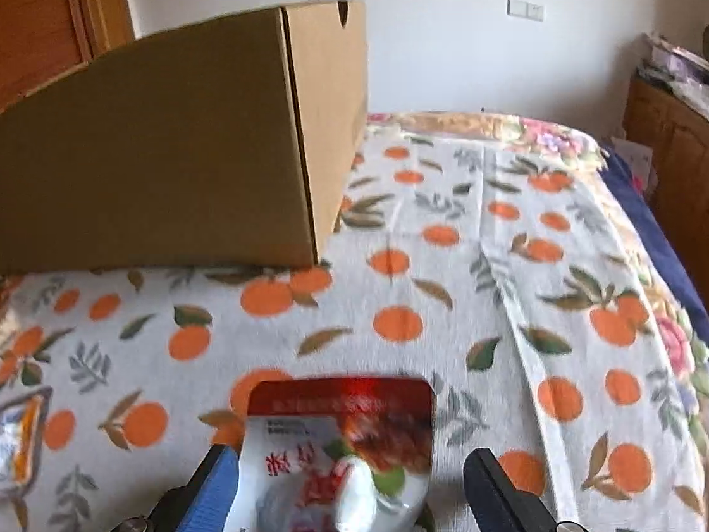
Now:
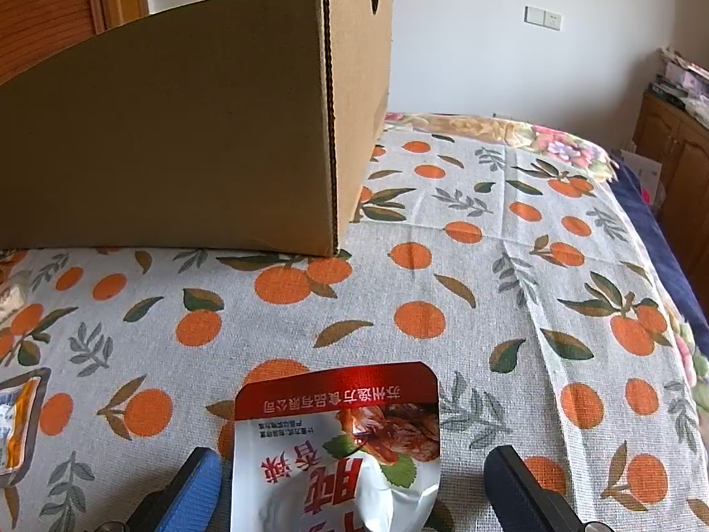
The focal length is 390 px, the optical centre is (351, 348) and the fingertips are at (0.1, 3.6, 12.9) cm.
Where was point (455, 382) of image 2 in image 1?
[433, 382]
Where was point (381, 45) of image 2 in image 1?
[355, 54]
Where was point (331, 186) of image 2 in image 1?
[306, 202]
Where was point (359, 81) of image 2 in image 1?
[331, 95]
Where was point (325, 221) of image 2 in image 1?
[304, 235]
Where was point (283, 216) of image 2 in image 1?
[263, 232]
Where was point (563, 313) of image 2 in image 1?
[540, 309]
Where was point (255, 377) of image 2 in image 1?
[259, 380]
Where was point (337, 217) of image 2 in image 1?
[314, 231]
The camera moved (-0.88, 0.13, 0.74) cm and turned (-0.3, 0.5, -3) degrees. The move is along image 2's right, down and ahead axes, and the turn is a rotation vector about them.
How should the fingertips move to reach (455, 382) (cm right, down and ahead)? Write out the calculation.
In image 1: (433, 382)
Lens distortion: too large to triangulate
Estimated depth ≈ 13.7 cm
Right of the camera = (x - centre x) · depth / focal length = (455 - 351) · 13.7 / 390 = 3.7 cm
Down from the camera = (y - centre y) · depth / focal length = (382 - 348) · 13.7 / 390 = 1.2 cm
From the fingertips = (right, down, depth) - fingertips = (3.7, 1.2, 13.7) - (0.1, 3.6, 12.9) = (3.6, -2.4, 0.8) cm
Is that point where the fingertips would close? no
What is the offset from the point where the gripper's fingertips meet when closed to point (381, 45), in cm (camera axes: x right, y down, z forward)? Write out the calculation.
In image 1: (355, 54)
Lens distortion: too large to triangulate
Estimated depth ≈ 20.0 cm
Right of the camera ≈ 2.0 cm
Down from the camera ≈ -20.1 cm
From the fingertips = (right, down, depth) - fingertips = (2.0, -20.1, 20.0) - (0.1, 3.6, 12.9) = (1.9, -23.7, 7.1) cm
Is that point where the fingertips would close? no
